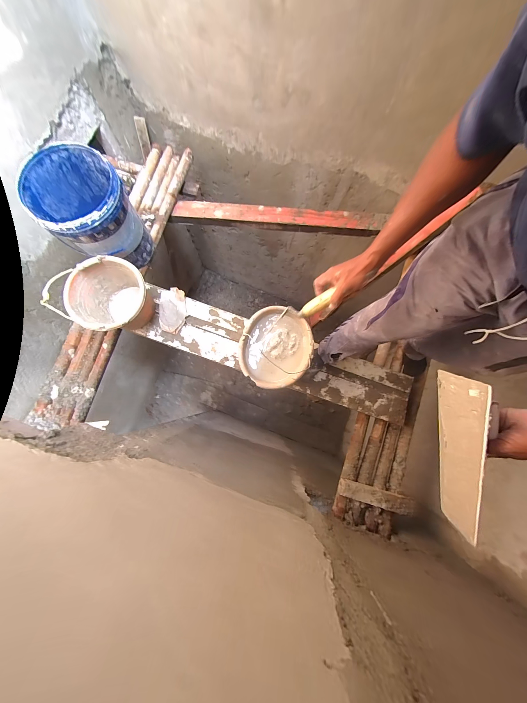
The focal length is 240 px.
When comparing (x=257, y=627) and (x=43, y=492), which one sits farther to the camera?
(x=43, y=492)

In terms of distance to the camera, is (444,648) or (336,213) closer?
(444,648)

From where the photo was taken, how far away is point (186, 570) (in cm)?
40.0

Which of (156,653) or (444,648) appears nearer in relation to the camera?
(156,653)

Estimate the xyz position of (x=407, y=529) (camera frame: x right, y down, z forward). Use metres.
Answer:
(0.570, 0.705, 0.937)

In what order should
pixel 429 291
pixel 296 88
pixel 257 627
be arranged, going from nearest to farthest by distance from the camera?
1. pixel 257 627
2. pixel 429 291
3. pixel 296 88

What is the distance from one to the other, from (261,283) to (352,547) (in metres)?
2.10

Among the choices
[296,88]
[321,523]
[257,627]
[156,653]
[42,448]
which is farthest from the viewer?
[296,88]

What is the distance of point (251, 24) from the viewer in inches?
28.26

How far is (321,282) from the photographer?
1.715ft

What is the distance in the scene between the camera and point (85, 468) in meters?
0.57

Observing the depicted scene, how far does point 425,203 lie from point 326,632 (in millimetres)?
686

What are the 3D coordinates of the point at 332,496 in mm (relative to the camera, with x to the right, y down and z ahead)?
(302, 635, 1040)

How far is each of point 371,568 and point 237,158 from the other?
5.463 feet

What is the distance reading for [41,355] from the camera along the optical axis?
1.15 m

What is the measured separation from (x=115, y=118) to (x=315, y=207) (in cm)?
100.3

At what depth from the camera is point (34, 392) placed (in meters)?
1.16

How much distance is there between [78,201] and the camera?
2.878 ft

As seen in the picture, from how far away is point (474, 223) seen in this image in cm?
37.8

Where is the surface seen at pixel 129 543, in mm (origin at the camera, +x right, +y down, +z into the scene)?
(-232, 332, 411)

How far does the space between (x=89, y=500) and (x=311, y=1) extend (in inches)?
53.37

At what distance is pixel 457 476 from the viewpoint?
42.3 centimetres

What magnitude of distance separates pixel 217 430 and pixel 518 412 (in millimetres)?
1370
